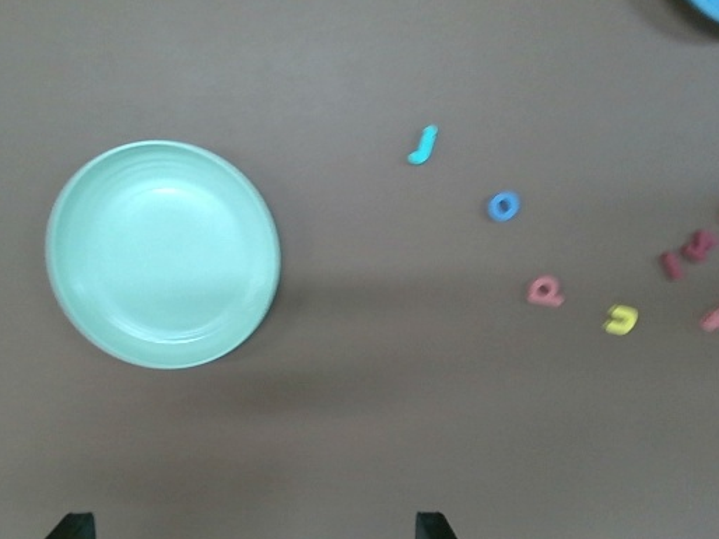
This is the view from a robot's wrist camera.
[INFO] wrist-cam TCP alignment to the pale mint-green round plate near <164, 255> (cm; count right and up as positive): (-10.4, 9.0)
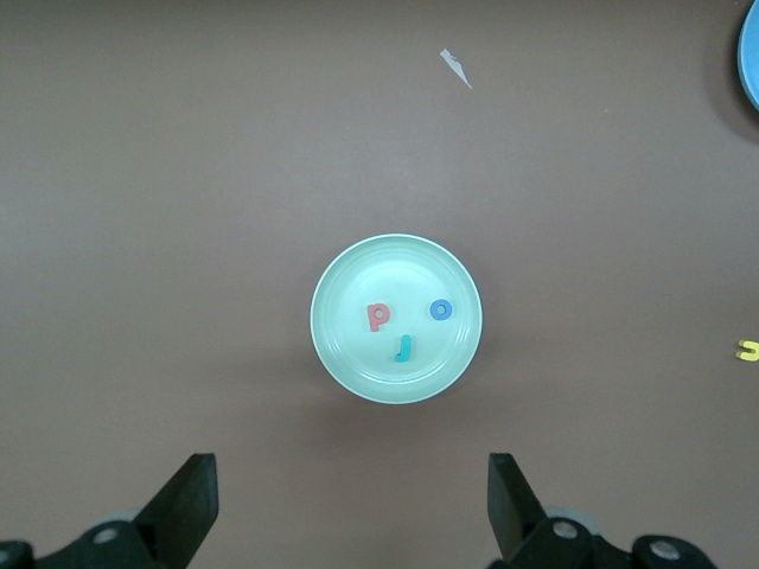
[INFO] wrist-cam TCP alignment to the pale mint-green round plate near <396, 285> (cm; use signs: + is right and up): (2.6, 3.4)
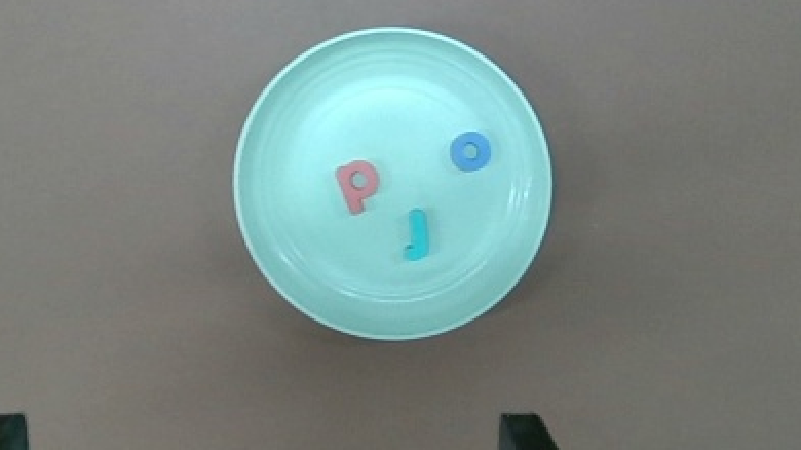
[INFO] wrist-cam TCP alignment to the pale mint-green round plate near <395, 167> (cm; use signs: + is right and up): (6.0, 0.8)
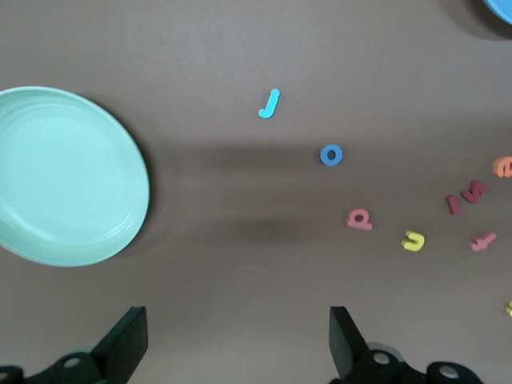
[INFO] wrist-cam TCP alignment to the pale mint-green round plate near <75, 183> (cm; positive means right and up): (-19.7, 5.9)
